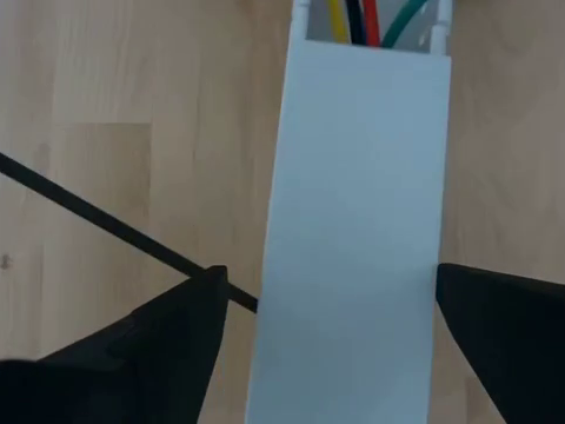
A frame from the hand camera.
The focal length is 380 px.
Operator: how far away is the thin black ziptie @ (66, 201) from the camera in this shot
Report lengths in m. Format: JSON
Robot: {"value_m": 0.156}
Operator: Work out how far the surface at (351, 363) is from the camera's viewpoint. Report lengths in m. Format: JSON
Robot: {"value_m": 0.102}
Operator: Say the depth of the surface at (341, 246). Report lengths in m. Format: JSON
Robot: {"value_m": 0.106}
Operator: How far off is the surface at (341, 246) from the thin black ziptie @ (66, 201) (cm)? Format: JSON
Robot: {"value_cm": 11.5}
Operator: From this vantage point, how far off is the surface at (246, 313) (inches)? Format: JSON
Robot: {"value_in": 5.8}
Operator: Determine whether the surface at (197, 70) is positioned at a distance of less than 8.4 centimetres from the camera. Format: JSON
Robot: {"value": false}
